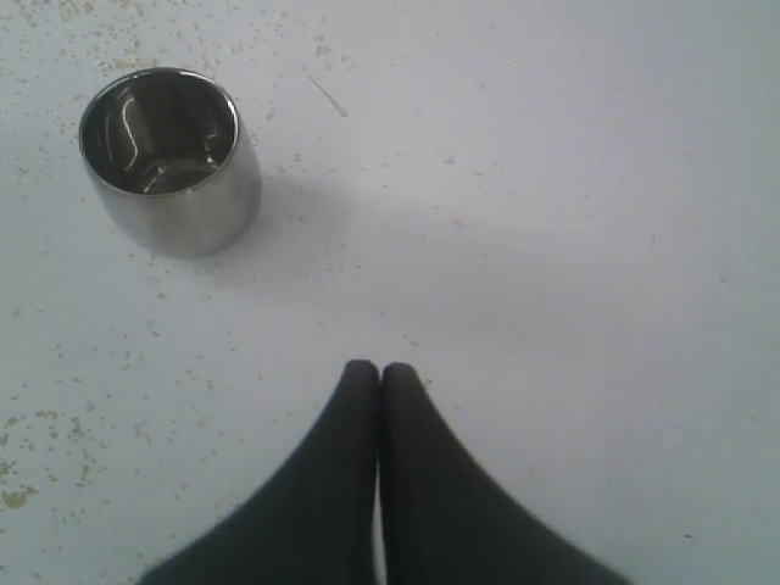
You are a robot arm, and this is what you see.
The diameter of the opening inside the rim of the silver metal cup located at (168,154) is 67 millimeters.
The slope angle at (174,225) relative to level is 90 degrees.
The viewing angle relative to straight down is 23 degrees.
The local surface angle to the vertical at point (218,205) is 1 degree.
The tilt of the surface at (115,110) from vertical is 15 degrees.
